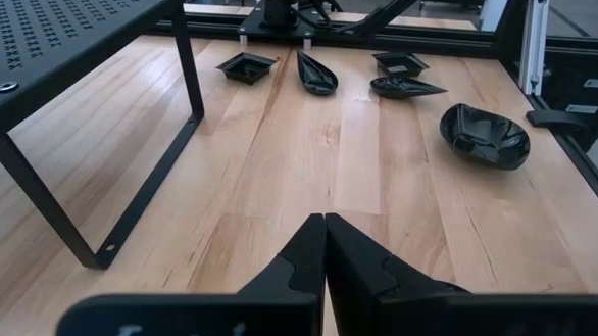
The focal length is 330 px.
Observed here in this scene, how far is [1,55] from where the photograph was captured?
191mm

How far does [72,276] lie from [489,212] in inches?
13.33

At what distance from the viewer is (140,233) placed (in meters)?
0.265

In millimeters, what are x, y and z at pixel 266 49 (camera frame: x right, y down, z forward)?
(-53, -194, 544)

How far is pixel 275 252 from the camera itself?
25.5cm

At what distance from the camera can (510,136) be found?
33.8cm

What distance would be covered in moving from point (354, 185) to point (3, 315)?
27.9 cm

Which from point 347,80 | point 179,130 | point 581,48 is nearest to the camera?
point 179,130

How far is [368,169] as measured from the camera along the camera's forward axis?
33.1 centimetres

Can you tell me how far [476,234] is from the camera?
272 millimetres

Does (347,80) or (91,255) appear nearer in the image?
(91,255)

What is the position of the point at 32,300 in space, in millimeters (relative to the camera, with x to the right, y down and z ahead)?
(-183, 91, 221)

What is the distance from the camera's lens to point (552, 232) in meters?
0.275

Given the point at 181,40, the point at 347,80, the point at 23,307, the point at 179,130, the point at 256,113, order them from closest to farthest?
1. the point at 23,307
2. the point at 181,40
3. the point at 179,130
4. the point at 256,113
5. the point at 347,80

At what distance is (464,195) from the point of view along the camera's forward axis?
0.305 metres

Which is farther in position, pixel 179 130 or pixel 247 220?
pixel 179 130

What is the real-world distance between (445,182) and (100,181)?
32.9 cm

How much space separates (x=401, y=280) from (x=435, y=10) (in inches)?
151.12

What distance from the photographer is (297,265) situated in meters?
0.069

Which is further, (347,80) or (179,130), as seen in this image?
(347,80)

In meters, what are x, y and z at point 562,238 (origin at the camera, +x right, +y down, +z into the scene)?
(0.217, 0.058, 0.270)

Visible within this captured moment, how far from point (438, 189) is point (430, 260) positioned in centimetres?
8.3
